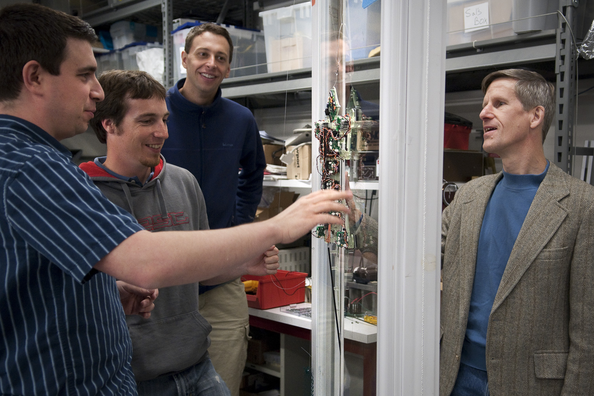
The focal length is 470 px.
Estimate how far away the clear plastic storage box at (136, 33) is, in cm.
311.9
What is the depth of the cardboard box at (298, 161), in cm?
223.4
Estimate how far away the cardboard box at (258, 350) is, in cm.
231.4
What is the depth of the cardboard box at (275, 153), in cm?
245.1
